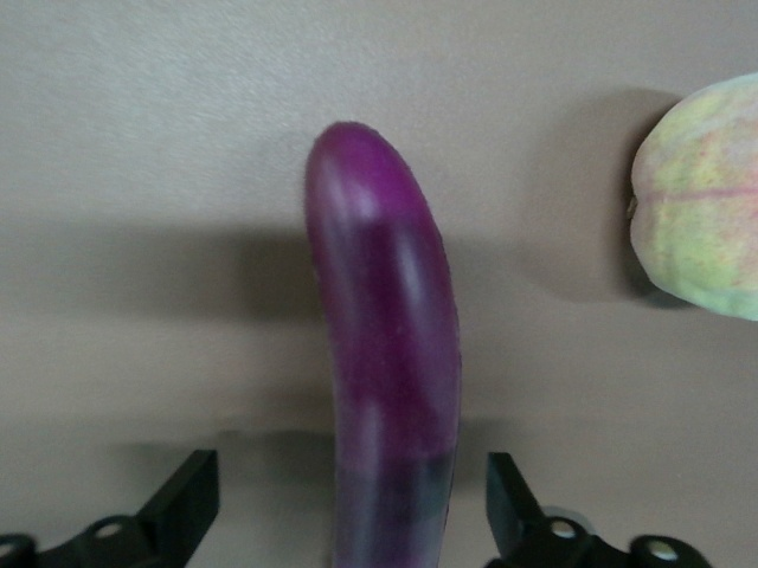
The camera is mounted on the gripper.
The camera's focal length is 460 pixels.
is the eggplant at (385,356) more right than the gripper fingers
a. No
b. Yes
b. Yes
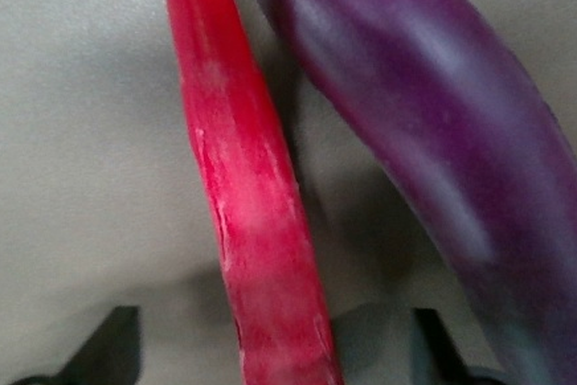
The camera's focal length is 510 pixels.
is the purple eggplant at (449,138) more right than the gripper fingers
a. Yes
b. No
a. Yes
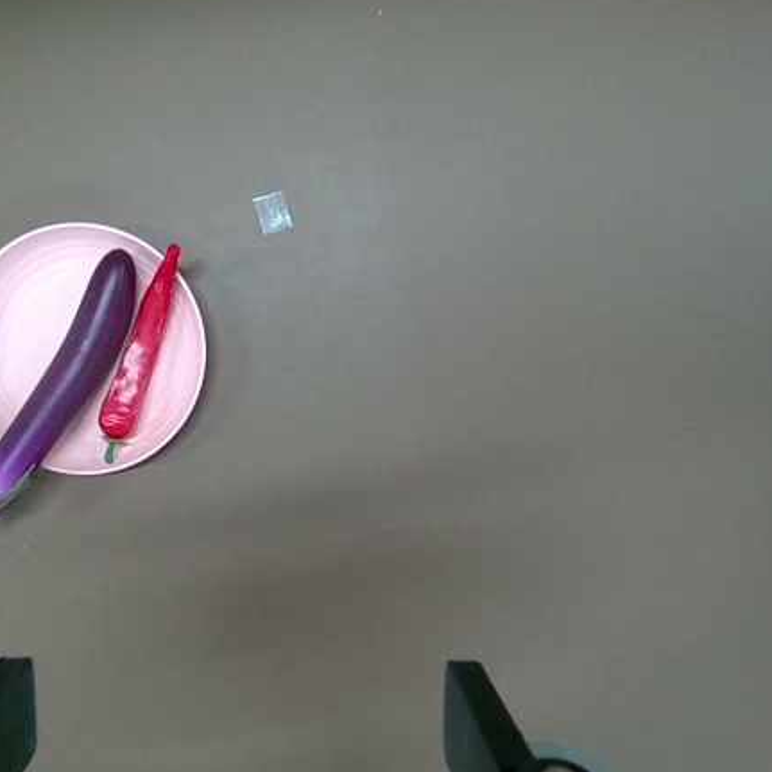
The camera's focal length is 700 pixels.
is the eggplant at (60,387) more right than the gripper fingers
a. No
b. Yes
a. No
